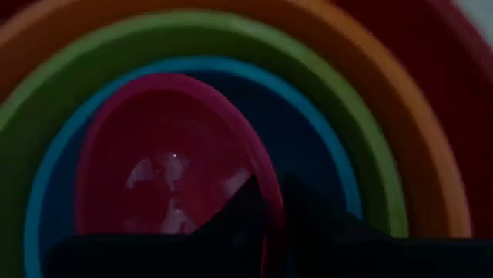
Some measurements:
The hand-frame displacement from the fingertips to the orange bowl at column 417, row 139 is 5.3 centimeters to the right, 2.3 centimeters up and 0.8 centimeters back.
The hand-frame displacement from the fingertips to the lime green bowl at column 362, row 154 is 3.9 centimeters to the right, 1.2 centimeters up and 0.3 centimeters forward.
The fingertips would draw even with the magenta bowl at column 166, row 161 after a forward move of 2.7 centimeters.
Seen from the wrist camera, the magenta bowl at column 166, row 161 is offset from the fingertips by 5.5 centimeters to the left.
